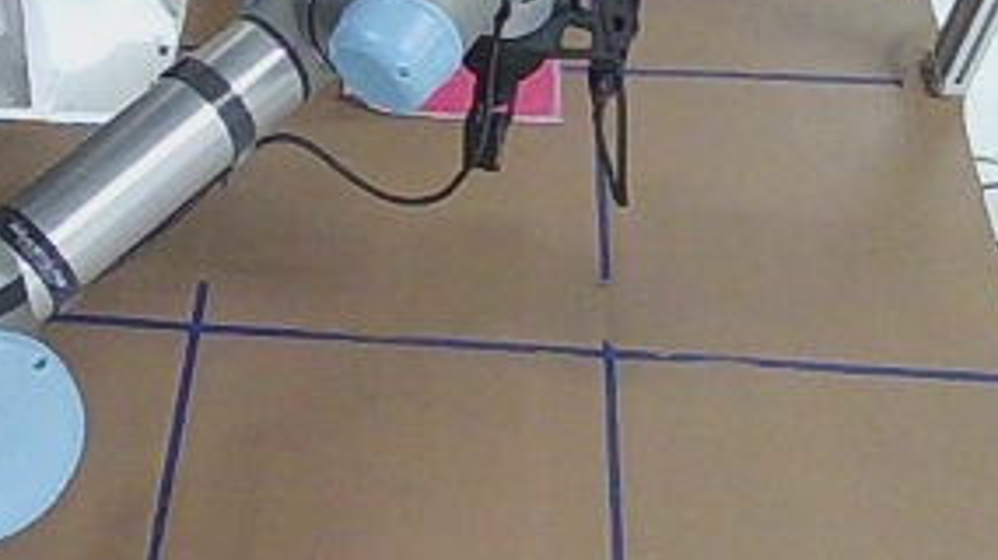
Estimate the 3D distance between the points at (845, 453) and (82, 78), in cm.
88.8
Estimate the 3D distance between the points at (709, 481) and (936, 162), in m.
0.50
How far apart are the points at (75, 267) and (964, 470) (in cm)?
81.3
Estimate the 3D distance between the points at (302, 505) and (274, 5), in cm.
44.3
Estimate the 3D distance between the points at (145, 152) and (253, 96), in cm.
8.7
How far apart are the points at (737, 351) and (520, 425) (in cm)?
23.0
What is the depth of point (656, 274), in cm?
129.6
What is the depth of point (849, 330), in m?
1.26
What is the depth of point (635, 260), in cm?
130.4
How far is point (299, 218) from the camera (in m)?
1.34
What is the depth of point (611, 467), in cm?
116.8
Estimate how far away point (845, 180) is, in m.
1.37
